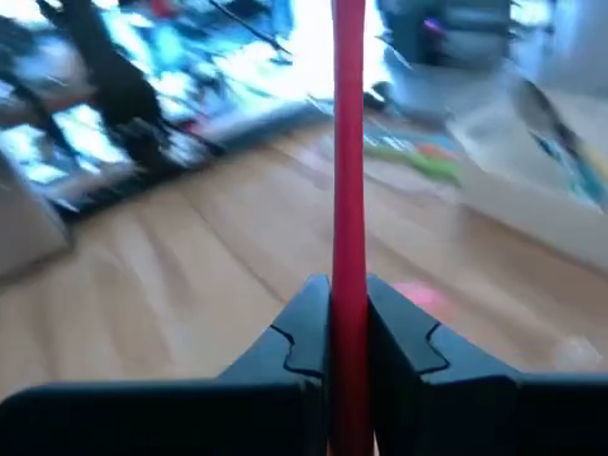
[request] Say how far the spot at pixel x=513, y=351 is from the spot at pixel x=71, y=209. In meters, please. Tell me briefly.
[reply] Going straight from the spot at pixel x=513, y=351 to the spot at pixel x=71, y=209 covers 0.556 meters.
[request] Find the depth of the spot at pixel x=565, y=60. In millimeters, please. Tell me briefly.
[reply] The range from the camera to the spot at pixel x=565, y=60 is 2955 millimeters.
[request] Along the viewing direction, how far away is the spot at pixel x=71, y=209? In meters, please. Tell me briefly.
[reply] In camera coordinates, the spot at pixel x=71, y=209 has a depth of 0.568 meters.
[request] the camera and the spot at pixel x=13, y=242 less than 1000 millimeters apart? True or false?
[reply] true
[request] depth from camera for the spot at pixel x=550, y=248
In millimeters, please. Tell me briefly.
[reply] From the viewpoint of this photo, the spot at pixel x=550, y=248 is 360 millimeters away.
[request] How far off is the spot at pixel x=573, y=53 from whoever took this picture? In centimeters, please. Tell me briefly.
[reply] The spot at pixel x=573, y=53 sits 300.7 centimeters from the camera.
